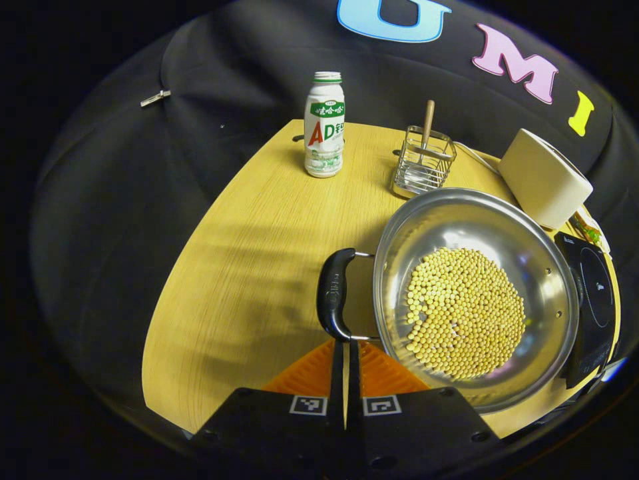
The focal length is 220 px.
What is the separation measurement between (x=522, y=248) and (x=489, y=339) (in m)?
0.150

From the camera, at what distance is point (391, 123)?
51.5cm

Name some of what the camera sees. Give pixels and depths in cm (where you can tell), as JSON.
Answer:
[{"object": "pot", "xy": [476, 297], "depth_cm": 19.2}, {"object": "cooktop", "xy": [592, 303]}, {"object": "wooden table", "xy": [253, 267], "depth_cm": 23.0}, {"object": "wire rack", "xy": [423, 163]}, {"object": "bottle", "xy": [324, 125], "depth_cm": 25.1}, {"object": "toaster", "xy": [544, 177]}]

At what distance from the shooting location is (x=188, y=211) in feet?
2.004

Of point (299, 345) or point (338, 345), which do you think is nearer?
point (338, 345)

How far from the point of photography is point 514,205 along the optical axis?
0.311 metres

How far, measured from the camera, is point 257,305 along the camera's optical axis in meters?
0.202

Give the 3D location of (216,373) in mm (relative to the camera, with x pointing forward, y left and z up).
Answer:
(151, 106, -144)

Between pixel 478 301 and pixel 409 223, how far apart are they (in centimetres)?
13.8

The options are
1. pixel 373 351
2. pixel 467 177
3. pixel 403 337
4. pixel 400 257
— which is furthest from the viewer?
pixel 467 177

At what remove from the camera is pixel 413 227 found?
0.686 feet

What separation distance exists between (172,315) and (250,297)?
0.336 feet

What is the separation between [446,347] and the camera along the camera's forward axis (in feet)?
0.522

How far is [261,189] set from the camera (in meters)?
0.315

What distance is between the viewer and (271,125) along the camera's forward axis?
1.823ft

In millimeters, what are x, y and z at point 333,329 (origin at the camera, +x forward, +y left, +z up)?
(125, -8, -64)

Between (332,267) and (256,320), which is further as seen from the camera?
(256,320)

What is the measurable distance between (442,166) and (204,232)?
346mm
